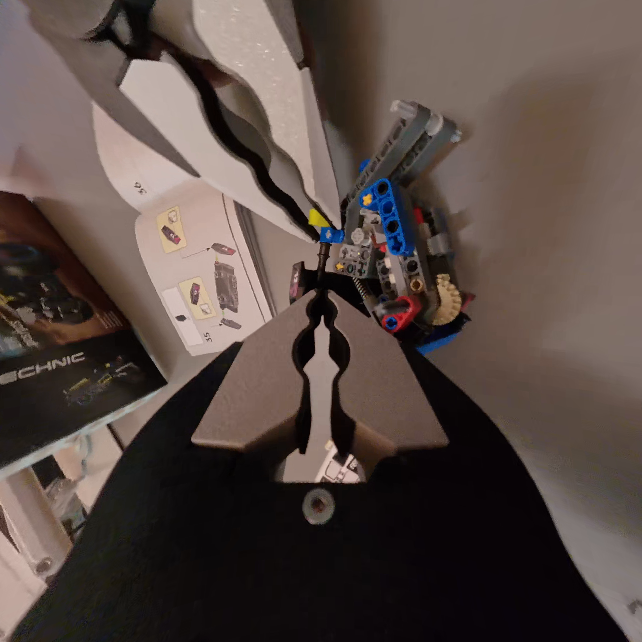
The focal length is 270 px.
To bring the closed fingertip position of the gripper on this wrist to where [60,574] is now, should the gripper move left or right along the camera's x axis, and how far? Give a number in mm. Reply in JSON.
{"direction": "left", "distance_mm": 45}

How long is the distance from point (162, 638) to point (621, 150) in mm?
223

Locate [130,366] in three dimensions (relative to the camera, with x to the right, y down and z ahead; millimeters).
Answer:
(-180, 43, 254)

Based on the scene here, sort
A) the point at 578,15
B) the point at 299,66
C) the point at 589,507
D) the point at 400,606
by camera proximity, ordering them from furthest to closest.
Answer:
the point at 589,507 > the point at 578,15 > the point at 299,66 > the point at 400,606

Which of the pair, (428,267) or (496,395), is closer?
(428,267)

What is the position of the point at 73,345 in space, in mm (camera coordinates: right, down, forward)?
(-210, 21, 228)

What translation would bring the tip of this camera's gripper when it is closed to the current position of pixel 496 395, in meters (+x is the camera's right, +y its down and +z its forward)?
(0.111, 0.061, 0.017)

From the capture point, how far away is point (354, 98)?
0.531ft

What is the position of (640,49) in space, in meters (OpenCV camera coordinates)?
(0.140, -0.119, 0.118)

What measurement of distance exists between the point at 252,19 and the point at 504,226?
0.146 m

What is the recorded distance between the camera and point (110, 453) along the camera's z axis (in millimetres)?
345

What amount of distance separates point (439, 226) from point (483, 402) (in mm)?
114

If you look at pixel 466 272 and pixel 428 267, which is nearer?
pixel 428 267

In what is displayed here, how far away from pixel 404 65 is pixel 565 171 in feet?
0.336

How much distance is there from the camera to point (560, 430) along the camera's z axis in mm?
162

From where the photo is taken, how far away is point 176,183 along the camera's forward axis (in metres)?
0.212

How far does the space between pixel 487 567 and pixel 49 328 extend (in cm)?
31.2

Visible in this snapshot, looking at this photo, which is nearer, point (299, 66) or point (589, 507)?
point (299, 66)

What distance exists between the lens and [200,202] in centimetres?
20.3

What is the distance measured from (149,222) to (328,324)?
19.3 cm

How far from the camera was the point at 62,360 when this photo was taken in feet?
0.712

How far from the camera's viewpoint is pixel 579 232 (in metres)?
0.139

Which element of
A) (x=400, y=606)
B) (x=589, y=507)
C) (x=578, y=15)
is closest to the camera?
(x=400, y=606)

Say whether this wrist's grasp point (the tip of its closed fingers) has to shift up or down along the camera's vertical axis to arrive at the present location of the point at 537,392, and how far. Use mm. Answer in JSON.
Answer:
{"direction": "down", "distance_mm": 57}

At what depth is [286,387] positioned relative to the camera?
79mm

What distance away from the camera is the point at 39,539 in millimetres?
230

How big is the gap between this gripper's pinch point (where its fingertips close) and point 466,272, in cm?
8.8
